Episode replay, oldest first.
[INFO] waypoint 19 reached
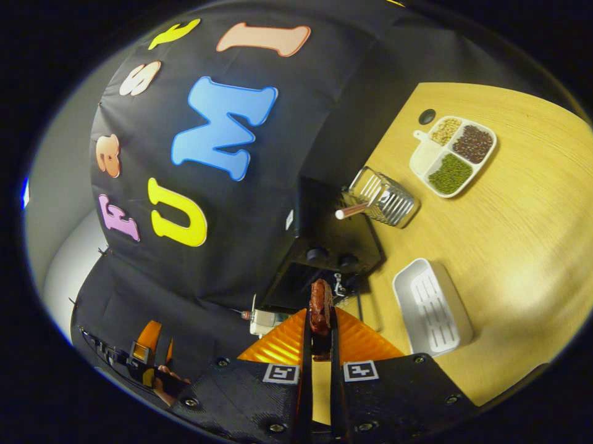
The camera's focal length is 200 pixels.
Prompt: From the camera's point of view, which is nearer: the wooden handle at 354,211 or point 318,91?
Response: the wooden handle at 354,211

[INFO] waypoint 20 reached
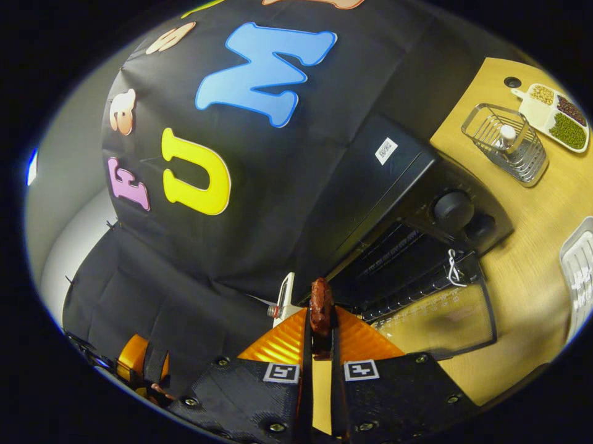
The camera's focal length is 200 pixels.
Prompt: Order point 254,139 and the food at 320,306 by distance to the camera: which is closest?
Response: the food at 320,306

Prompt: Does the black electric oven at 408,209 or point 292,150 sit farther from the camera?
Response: point 292,150

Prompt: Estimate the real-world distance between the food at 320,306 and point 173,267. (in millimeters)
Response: roughly 966mm

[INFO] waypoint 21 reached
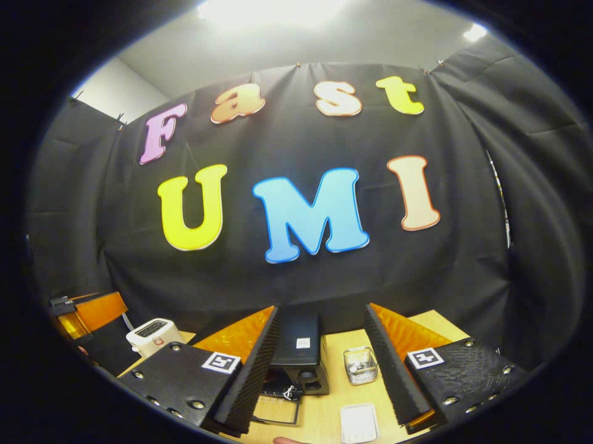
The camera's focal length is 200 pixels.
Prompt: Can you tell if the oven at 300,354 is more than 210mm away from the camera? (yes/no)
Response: yes

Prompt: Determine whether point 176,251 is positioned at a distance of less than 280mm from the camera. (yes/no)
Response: no

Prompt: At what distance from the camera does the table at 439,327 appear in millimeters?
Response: roughly 445mm

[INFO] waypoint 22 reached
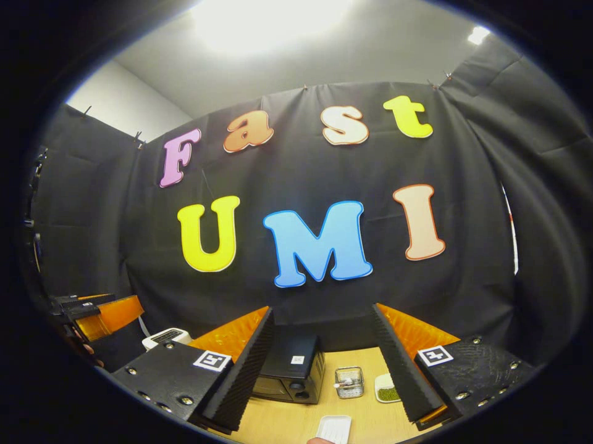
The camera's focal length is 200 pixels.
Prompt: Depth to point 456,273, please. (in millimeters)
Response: roughly 539mm

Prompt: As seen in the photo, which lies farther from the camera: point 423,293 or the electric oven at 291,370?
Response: point 423,293

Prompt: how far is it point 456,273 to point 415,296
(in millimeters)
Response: roughly 194mm

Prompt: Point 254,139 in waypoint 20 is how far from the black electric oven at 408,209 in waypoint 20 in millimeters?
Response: roughly 457mm

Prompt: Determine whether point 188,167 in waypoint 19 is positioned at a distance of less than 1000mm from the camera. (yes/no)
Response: yes

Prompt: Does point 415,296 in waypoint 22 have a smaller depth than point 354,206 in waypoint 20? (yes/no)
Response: no

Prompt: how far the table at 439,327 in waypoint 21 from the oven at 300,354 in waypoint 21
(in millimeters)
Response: roughly 501mm

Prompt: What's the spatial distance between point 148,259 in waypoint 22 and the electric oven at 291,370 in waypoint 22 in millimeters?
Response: roughly 803mm

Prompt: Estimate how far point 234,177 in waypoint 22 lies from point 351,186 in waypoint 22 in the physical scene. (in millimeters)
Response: roughly 456mm

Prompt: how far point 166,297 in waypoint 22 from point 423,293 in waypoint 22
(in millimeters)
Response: roughly 1074mm

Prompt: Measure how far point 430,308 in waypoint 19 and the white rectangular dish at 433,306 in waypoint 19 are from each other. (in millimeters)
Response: roughly 6mm

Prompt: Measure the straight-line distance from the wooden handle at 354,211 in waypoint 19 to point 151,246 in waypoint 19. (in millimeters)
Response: roughly 982mm

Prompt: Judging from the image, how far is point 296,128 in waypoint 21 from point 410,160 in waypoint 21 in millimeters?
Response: roughly 441mm

